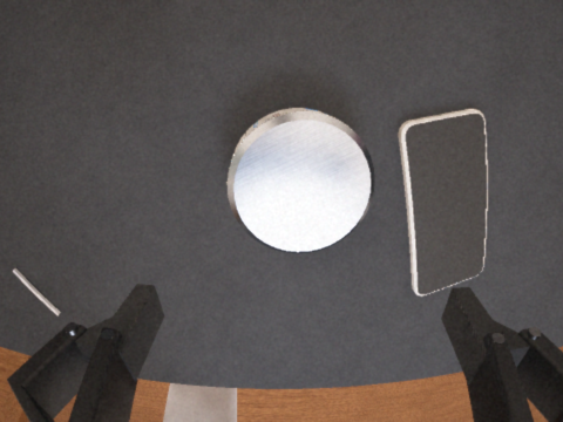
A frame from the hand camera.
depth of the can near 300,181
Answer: The range from the camera to the can near 300,181 is 180mm.
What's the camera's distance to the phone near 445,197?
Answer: The range from the camera to the phone near 445,197 is 221mm.
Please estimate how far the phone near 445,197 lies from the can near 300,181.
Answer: A straight line from the phone near 445,197 to the can near 300,181 would be 116mm long.
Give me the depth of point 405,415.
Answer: Point 405,415 is at a depth of 1507mm.
